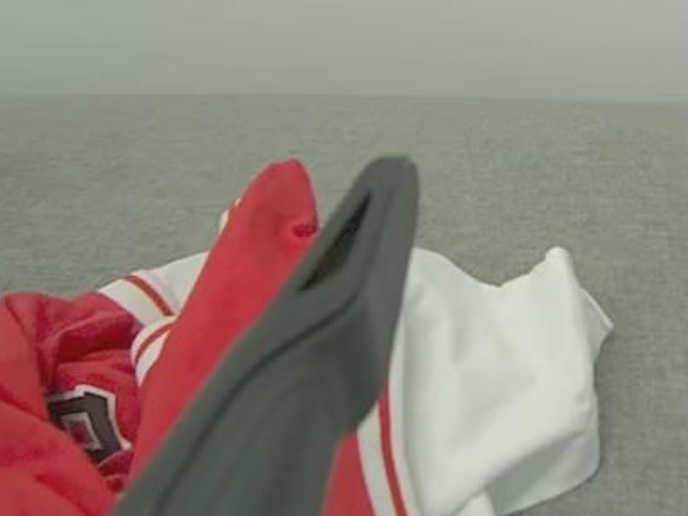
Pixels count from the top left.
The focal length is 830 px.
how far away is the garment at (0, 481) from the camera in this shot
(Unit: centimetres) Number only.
23.1
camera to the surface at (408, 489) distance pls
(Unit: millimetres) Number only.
243
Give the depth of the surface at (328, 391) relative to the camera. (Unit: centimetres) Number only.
8.7
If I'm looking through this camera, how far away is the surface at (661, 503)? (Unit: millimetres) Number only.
244
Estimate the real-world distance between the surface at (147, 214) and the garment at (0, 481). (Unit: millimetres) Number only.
207
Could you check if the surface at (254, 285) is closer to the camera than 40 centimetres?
Yes.
